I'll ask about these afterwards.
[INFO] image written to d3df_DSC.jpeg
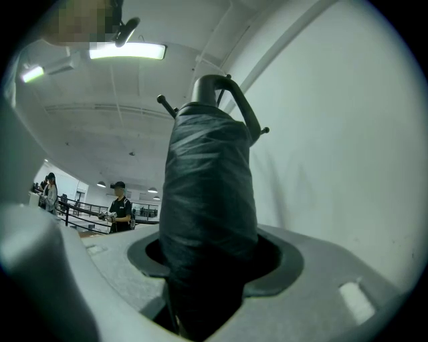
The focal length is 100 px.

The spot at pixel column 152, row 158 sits 14.8 ft from the camera.
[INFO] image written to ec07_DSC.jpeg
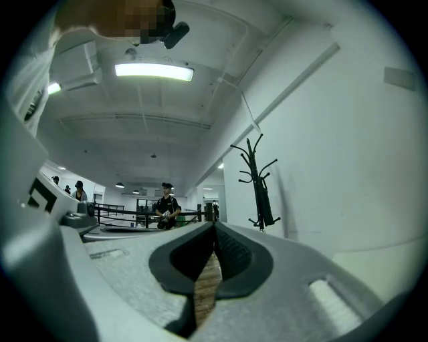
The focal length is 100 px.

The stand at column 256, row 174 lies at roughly 2.5 ft from the camera.
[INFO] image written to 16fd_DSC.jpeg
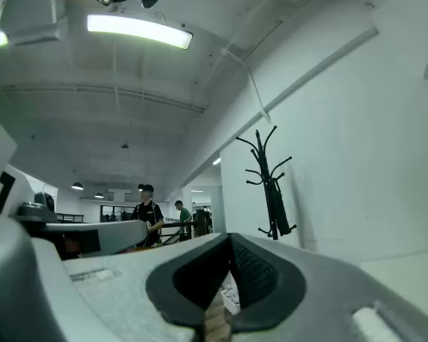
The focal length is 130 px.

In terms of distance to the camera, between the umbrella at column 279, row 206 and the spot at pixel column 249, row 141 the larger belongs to the spot at pixel column 249, row 141.
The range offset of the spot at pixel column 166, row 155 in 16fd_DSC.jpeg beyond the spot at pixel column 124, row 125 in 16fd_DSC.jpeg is 6.5 ft.
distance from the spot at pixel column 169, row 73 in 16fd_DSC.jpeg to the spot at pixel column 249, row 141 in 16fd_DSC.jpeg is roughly 6.9 ft
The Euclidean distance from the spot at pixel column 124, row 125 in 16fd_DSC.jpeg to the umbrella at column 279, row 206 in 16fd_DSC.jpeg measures 15.0 ft.
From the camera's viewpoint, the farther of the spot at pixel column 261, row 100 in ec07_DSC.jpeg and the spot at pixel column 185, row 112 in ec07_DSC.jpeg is the spot at pixel column 185, row 112 in ec07_DSC.jpeg.
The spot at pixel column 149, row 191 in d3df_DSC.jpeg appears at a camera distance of 19.2 ft.
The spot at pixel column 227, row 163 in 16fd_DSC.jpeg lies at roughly 6.6 ft from the camera.
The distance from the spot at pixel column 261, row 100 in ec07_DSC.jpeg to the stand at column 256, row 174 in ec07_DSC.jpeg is 3.4 ft.
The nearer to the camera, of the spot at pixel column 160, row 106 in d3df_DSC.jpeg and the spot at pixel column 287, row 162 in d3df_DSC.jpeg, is the spot at pixel column 287, row 162 in d3df_DSC.jpeg.
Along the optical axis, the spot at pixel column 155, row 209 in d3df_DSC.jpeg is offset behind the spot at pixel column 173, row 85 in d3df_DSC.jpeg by 15.2 ft.
